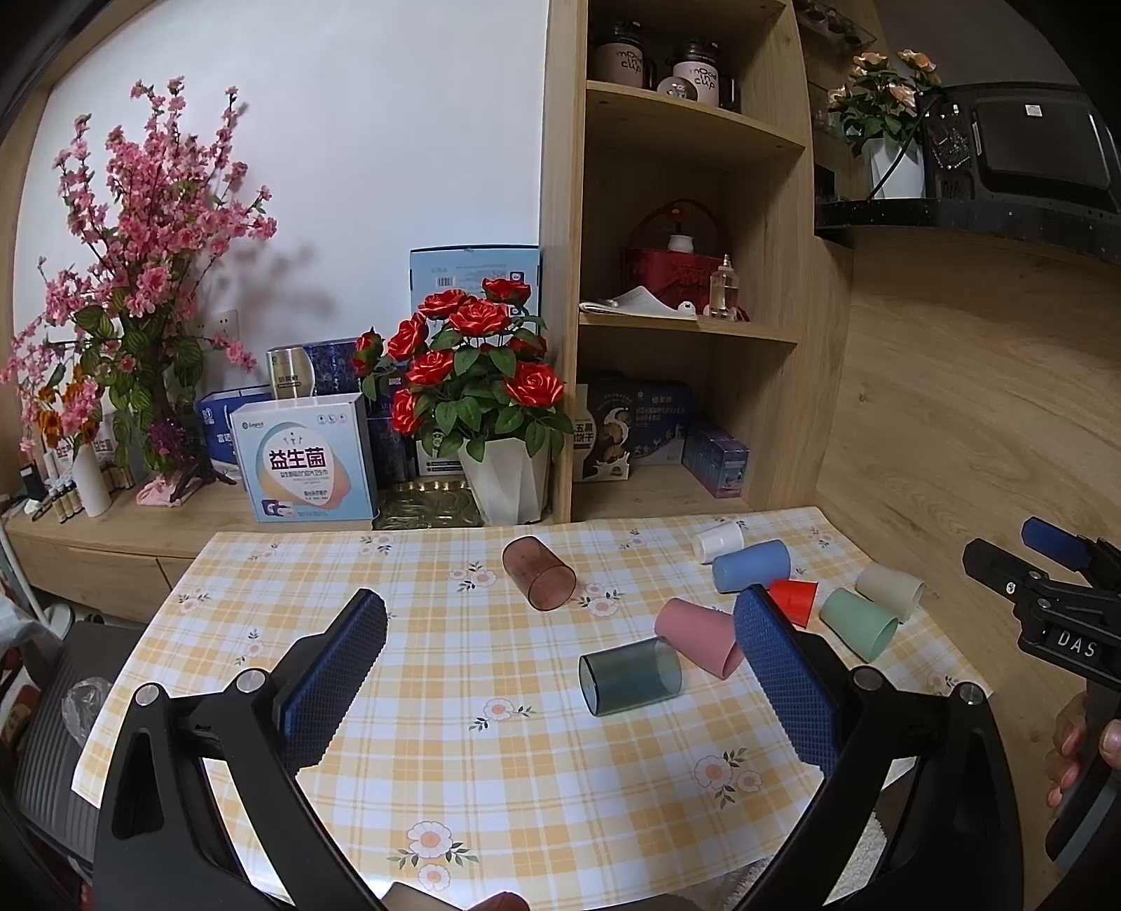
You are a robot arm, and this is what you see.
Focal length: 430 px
Prompt: Which side edge of the image is the brown translucent cup at 543,577 not nearer to than the white cup at 726,539, left or right?
Response: right

Prompt: If a laser dot intended for the red cup at 792,596 fell on the brown translucent cup at 543,577, would the dot be off to the left or right of where it should be?
Response: left

